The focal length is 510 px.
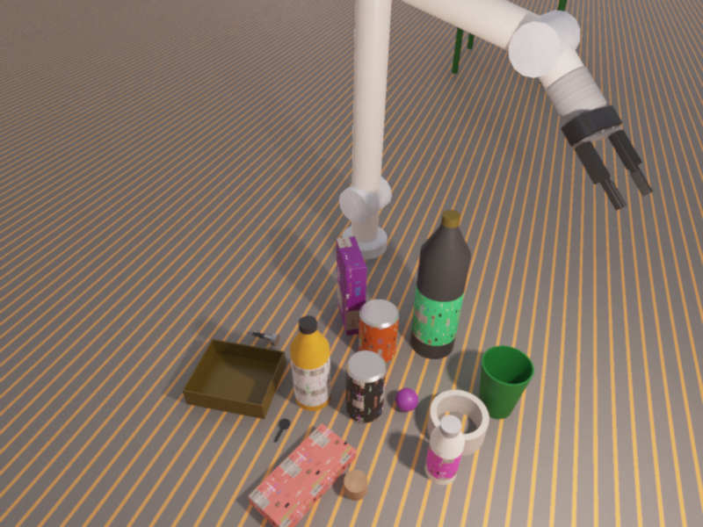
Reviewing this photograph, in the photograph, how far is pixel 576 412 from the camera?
0.901 meters

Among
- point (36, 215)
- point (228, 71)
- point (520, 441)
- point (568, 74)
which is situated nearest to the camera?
point (568, 74)

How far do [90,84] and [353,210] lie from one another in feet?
5.259

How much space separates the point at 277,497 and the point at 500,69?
2.115 m

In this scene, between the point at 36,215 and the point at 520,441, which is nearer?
the point at 520,441

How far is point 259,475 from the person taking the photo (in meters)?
0.809

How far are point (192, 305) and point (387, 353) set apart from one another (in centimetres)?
44.7

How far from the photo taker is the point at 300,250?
1.260m

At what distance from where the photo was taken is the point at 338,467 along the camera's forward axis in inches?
31.28

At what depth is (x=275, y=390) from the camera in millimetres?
931

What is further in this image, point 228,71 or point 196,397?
point 228,71

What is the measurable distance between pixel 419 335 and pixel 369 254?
30.8 centimetres

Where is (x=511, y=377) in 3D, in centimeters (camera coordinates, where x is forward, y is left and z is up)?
(89.6, -28.4, -20.1)

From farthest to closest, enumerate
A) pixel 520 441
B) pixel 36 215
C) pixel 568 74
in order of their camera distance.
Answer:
pixel 36 215, pixel 520 441, pixel 568 74

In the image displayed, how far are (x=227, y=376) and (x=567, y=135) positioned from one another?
72.9cm

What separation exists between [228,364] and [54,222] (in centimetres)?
73.4

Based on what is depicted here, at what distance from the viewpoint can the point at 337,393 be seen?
3.052 feet

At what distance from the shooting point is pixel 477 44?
8.486 ft

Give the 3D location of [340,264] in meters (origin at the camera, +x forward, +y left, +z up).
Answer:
(0.991, 0.022, -0.003)

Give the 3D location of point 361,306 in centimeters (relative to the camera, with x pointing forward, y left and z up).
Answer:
(99.5, -2.0, -8.4)

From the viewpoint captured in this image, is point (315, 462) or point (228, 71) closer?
point (315, 462)

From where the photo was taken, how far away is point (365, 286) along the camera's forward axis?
0.964m

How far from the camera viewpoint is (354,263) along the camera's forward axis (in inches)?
37.04
